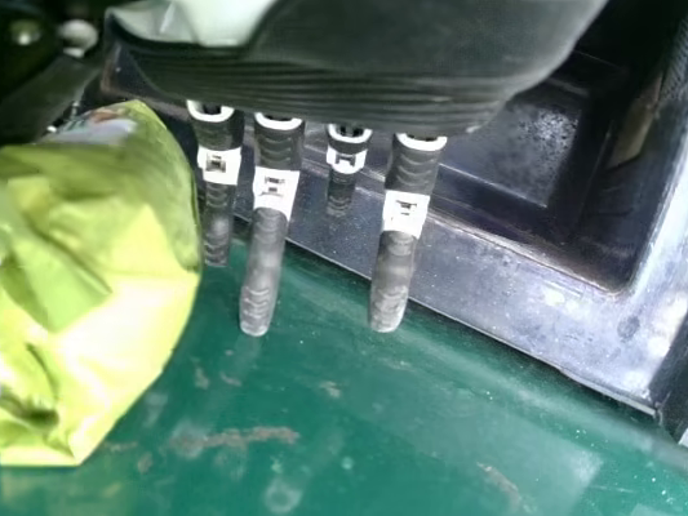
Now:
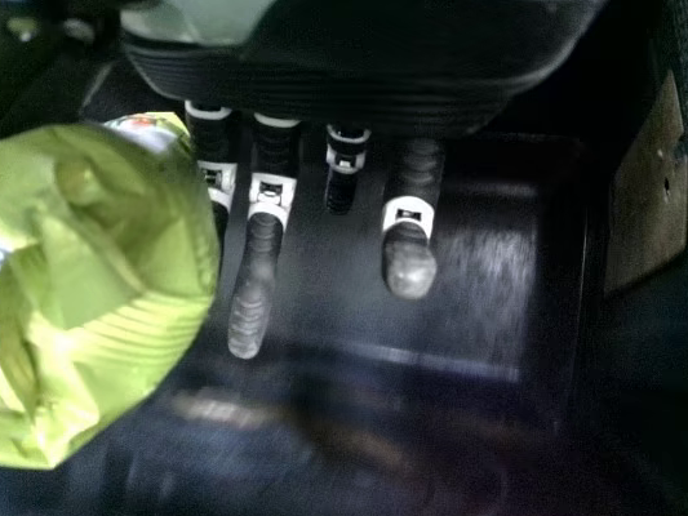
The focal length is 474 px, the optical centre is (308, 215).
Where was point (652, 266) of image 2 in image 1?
[627, 158]
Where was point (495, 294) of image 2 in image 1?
[541, 153]
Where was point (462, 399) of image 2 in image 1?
[507, 214]
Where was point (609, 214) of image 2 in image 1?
[622, 124]
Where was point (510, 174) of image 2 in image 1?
[571, 76]
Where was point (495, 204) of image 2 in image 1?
[556, 93]
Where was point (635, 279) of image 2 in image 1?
[620, 163]
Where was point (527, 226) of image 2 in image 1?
[574, 114]
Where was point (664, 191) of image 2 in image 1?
[641, 125]
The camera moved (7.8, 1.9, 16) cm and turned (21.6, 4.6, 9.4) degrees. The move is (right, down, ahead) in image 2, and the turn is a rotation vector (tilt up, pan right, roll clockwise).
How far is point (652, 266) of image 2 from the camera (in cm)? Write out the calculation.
Match in image 1: (627, 158)
Lens distortion: too large to triangulate
Estimated depth ~ 13.4 cm
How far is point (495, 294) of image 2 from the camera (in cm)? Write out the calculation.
Match in image 1: (541, 153)
Lens distortion: too large to triangulate
Estimated depth ~ 31.9 cm
